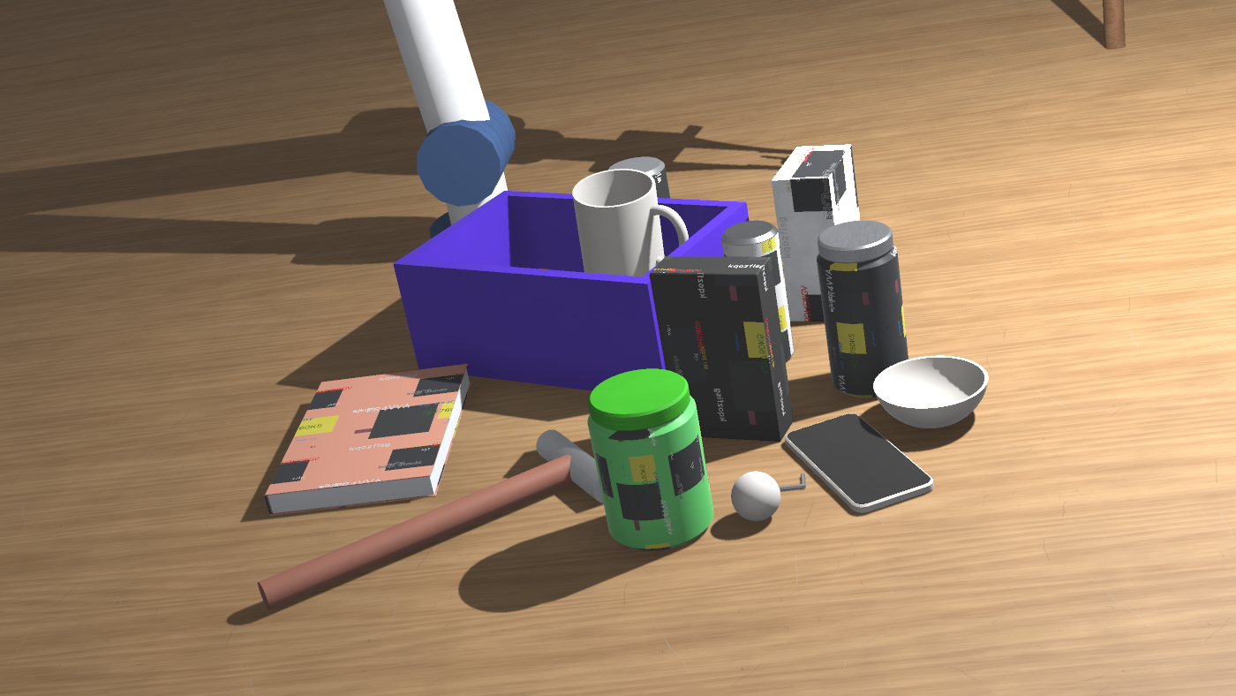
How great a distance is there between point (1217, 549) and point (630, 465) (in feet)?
1.425

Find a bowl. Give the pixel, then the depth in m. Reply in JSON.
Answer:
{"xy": [931, 389], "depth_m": 1.453}

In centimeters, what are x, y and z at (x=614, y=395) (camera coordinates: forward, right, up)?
(128.7, -0.2, -3.7)

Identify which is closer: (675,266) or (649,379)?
(649,379)

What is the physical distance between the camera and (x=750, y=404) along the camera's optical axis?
142.7 cm

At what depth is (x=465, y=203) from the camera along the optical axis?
75.73 inches

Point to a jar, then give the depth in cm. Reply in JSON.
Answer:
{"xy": [650, 459], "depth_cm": 126.4}

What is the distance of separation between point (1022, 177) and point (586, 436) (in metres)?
0.697

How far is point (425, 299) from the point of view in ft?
5.414

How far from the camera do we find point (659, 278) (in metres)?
1.406

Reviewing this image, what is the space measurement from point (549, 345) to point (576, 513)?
10.03 inches

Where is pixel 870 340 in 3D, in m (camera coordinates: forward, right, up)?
(1.447, 0.223, 0.007)

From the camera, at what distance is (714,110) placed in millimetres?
2339

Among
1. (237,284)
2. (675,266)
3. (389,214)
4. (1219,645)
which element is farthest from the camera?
(389,214)

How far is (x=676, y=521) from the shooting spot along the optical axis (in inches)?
50.81

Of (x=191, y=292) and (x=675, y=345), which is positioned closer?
(x=675, y=345)

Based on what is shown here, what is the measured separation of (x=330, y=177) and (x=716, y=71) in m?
0.614

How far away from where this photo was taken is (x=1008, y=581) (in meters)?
1.189

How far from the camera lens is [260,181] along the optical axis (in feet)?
7.875
